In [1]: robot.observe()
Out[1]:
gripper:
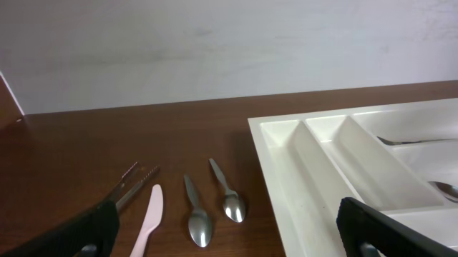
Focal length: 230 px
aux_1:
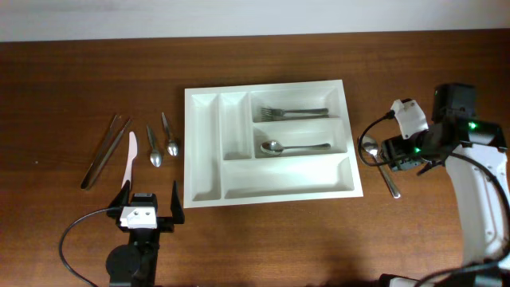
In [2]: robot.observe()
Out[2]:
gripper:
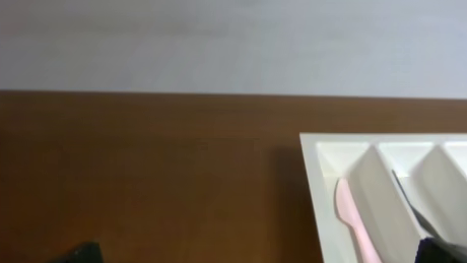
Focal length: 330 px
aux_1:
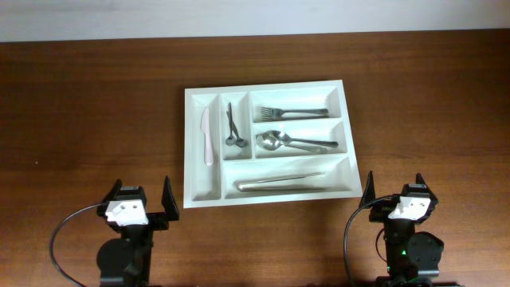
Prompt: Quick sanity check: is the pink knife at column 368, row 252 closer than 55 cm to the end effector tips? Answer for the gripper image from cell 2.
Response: yes

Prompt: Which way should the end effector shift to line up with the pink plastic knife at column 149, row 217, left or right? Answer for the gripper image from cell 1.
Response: left

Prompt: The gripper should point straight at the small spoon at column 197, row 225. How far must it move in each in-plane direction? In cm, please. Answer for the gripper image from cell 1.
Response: 3.9 to the left, 15.9 down

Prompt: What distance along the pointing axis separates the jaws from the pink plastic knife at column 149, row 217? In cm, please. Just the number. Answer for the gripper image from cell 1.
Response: 14.9

